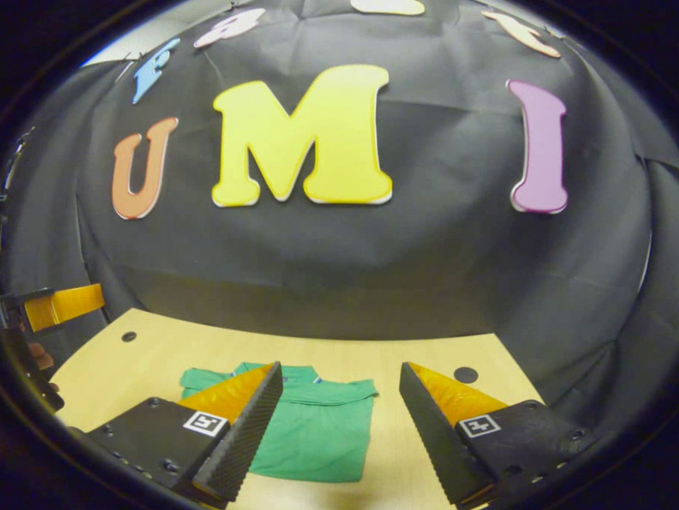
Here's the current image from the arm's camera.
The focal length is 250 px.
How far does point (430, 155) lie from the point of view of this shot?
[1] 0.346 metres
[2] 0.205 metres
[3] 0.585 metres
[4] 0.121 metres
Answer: 1
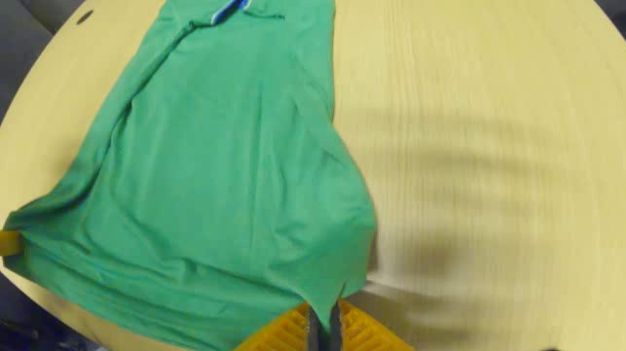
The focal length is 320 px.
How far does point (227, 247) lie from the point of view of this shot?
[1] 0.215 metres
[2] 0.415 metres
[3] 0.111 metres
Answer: 1
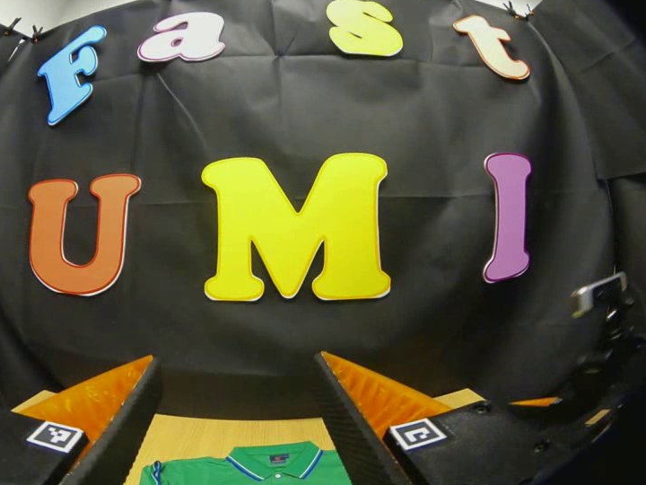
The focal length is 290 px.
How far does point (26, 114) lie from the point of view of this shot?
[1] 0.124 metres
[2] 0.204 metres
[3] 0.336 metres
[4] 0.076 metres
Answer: 3
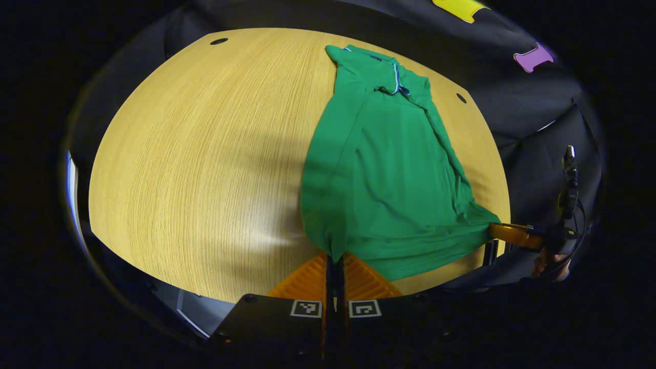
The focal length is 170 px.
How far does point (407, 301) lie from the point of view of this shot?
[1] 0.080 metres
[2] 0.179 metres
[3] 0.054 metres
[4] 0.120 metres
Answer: 3
